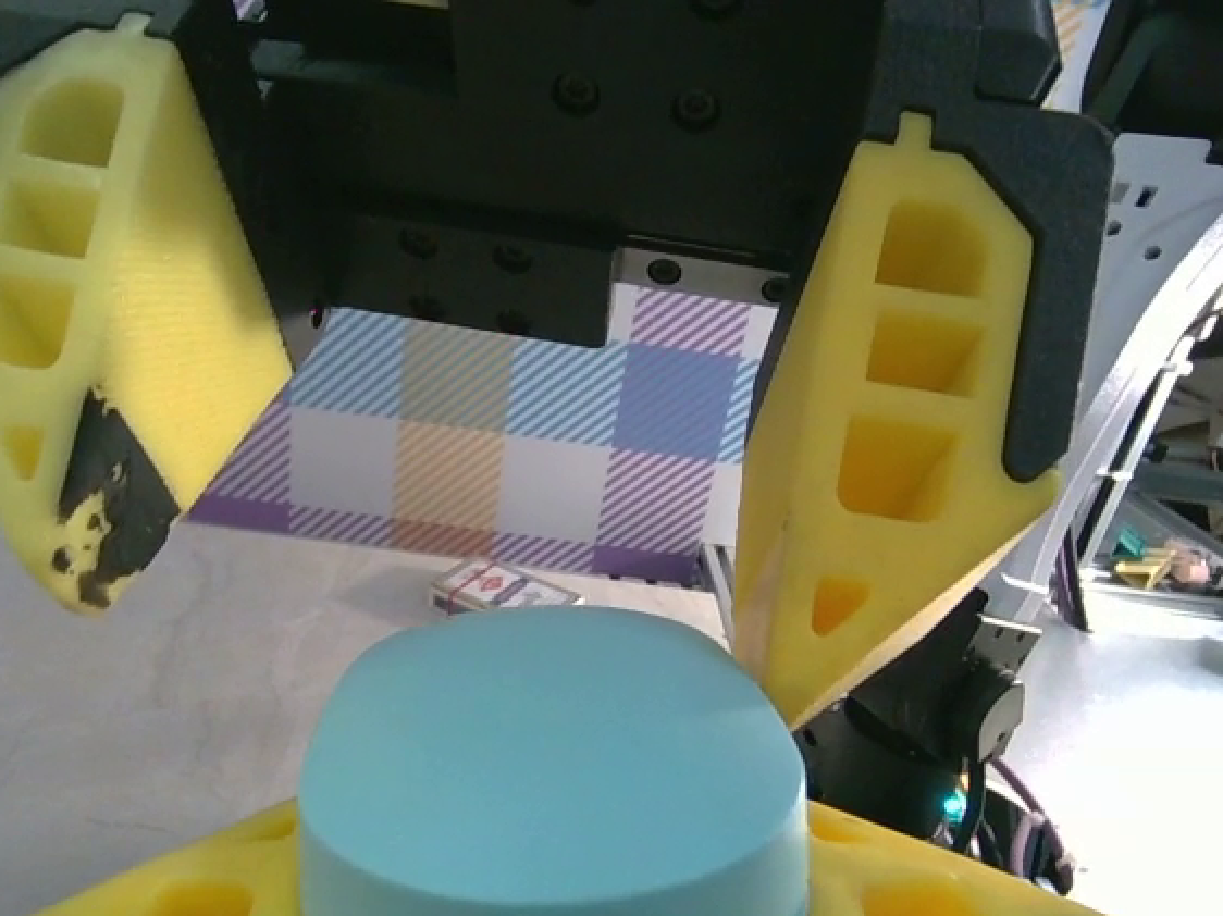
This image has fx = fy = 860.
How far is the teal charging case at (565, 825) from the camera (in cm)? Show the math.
True size ≈ 3.9 cm
Opposite edges: (301, 825), (804, 825)
Size in the image = 804 - 301 = 503 px
Distance from the camera = focal length × true size / size in the image = 860 × 3.9 / 503 = 6.7 cm
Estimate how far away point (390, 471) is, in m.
0.714
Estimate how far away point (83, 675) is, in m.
0.472
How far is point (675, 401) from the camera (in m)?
0.686
